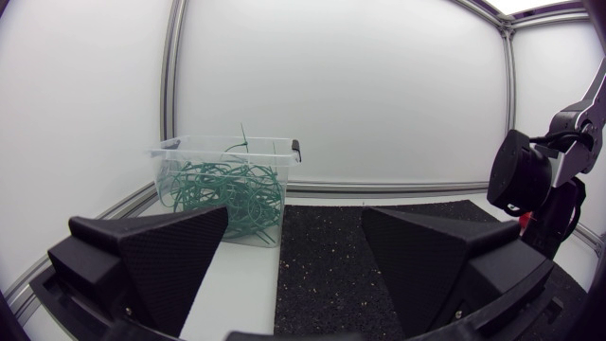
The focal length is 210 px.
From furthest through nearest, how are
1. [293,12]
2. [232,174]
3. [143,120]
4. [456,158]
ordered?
[456,158]
[293,12]
[143,120]
[232,174]

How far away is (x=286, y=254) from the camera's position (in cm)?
32.7

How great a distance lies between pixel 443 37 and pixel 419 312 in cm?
84.0

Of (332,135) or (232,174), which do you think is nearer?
(232,174)

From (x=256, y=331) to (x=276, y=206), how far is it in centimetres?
19.5

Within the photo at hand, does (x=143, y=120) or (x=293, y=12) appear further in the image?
(x=293, y=12)

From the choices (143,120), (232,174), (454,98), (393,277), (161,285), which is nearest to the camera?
(161,285)

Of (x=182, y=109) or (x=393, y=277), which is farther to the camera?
(x=182, y=109)

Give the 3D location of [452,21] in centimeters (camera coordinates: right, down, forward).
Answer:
(59.5, -50.1, 52.4)

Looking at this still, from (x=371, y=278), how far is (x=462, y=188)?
62.9cm

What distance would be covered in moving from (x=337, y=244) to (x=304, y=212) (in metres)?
0.136

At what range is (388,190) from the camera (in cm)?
61.2

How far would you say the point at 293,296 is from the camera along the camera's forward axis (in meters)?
0.235

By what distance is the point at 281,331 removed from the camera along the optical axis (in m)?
0.179

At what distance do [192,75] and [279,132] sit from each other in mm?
325

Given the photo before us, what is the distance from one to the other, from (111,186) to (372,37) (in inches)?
31.64

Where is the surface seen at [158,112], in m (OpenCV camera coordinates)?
(-0.403, -0.126, 0.541)

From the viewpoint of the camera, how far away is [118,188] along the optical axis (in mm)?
376

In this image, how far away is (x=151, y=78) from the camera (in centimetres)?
47.6

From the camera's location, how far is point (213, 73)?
576 millimetres

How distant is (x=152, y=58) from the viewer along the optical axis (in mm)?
463

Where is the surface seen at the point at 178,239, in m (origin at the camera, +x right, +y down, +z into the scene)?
(-0.040, 0.029, 0.062)

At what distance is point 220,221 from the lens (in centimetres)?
9.5
